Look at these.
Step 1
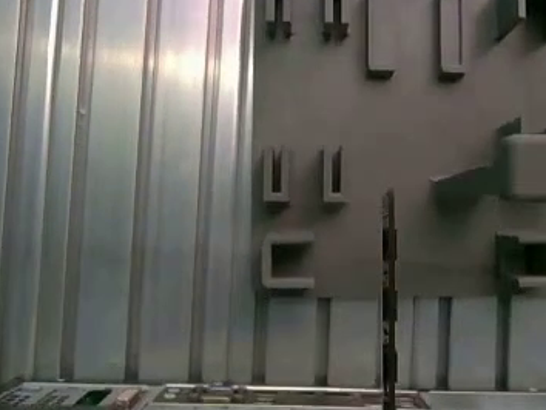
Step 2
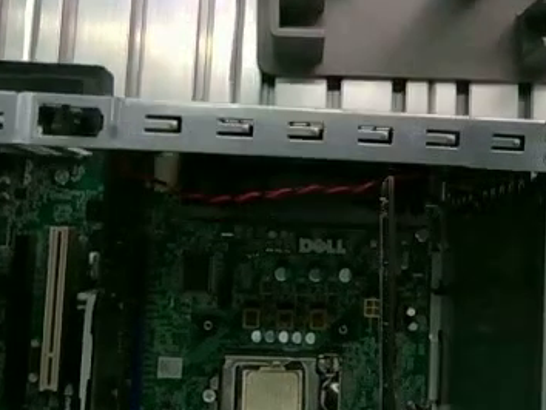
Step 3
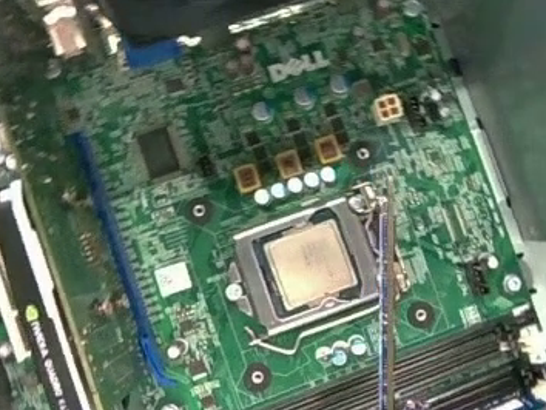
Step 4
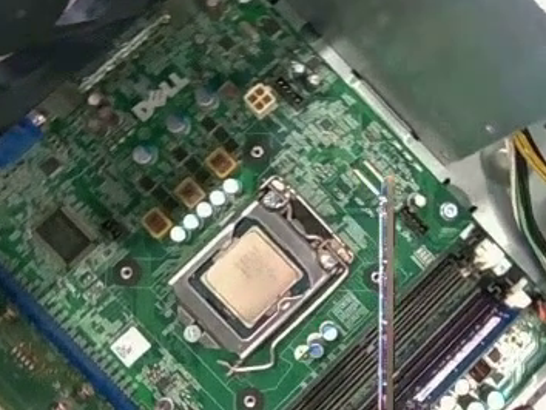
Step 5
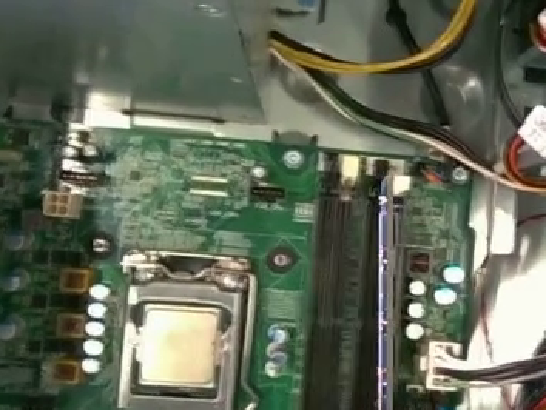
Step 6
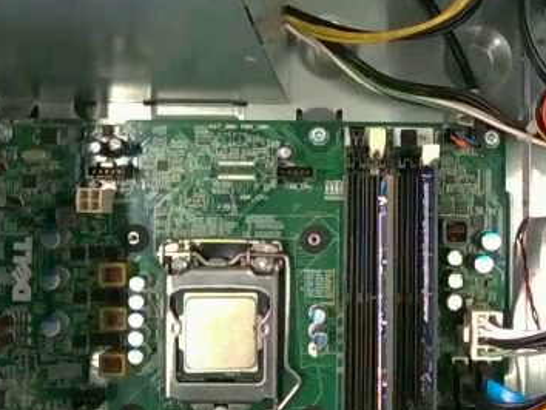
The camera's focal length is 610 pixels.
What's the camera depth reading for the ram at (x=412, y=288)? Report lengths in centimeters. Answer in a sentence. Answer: I'd estimate 23.9 cm.
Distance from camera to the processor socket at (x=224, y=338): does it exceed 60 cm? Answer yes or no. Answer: No.
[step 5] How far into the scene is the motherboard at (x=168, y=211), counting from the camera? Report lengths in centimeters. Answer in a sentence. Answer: The depth is 26.4 cm.
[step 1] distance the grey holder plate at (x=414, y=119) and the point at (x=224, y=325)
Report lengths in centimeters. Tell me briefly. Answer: Roughly 18.0 cm in a straight line.
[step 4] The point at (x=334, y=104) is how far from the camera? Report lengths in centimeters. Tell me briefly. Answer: Approximately 26.9 cm.
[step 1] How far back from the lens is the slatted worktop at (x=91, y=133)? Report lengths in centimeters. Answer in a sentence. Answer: Its depth is about 40.3 cm.
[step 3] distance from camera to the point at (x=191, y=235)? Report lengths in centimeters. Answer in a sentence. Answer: The point at (x=191, y=235) sits about 26.8 cm away.
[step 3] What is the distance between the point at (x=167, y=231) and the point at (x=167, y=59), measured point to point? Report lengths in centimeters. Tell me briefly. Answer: Looks like 7.5 cm.
